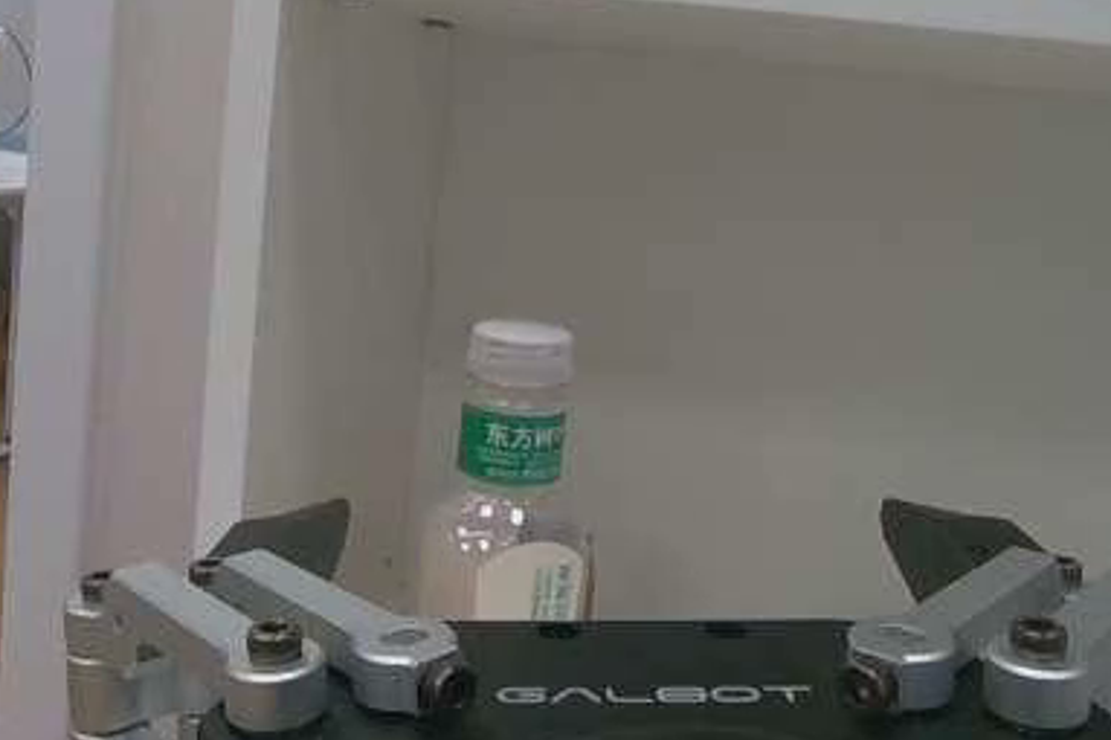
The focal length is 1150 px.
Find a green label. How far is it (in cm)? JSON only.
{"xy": [506, 448], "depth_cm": 42.8}
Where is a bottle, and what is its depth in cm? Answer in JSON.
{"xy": [500, 561], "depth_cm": 41.8}
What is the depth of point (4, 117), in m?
3.708
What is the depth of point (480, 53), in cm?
63.3
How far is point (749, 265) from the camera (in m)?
0.623
